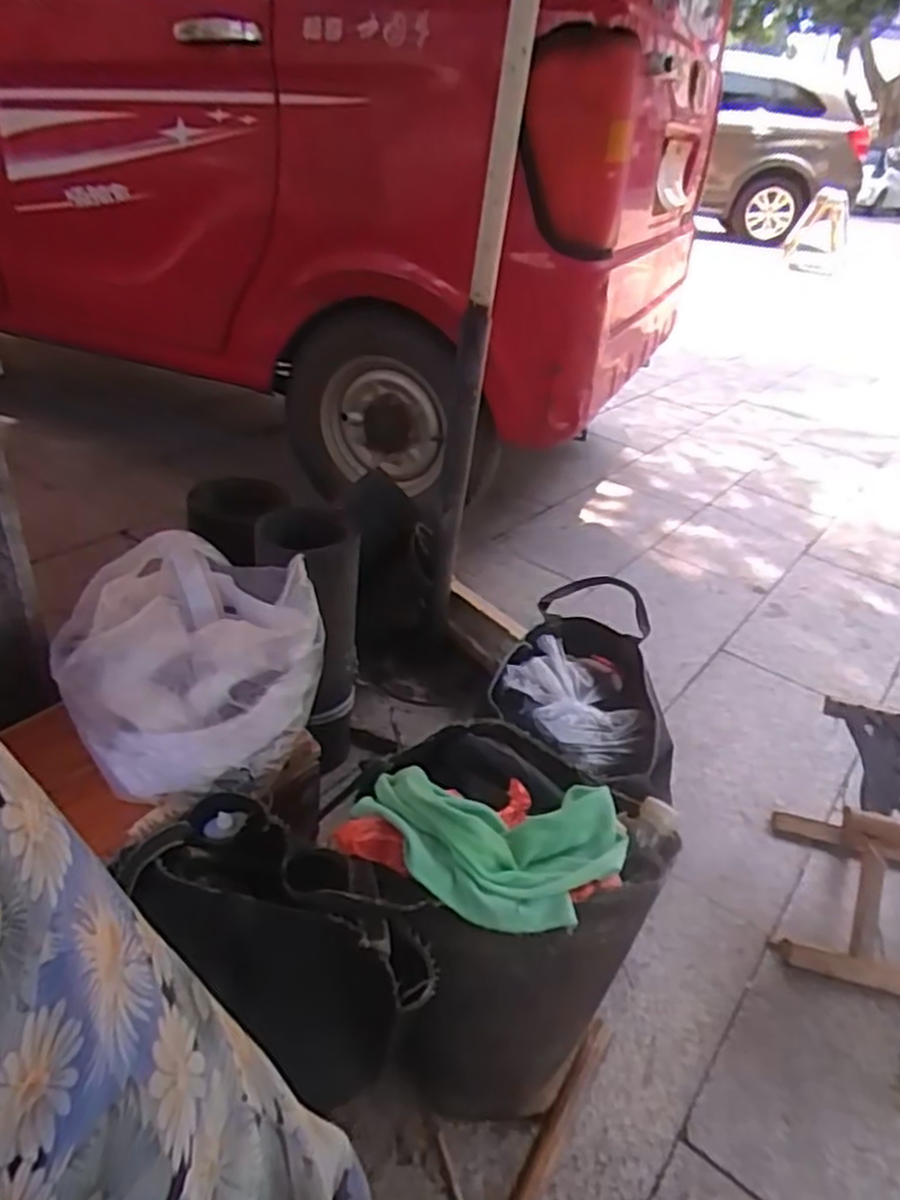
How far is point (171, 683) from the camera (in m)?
0.796
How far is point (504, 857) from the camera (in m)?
0.685
